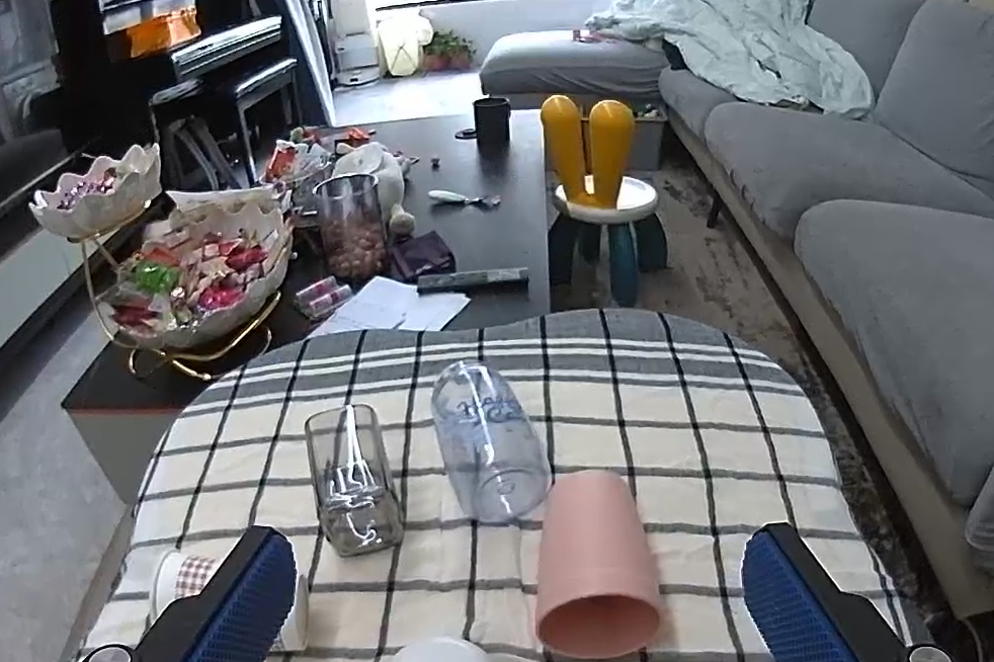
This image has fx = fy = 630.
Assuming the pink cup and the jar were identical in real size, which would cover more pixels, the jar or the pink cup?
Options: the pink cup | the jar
the pink cup

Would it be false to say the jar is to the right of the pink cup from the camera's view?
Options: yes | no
yes

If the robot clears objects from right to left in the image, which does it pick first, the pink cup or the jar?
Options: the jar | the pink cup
the pink cup

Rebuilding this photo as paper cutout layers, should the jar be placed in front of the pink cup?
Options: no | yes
no

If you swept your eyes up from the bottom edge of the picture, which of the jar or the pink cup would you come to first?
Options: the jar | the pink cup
the pink cup

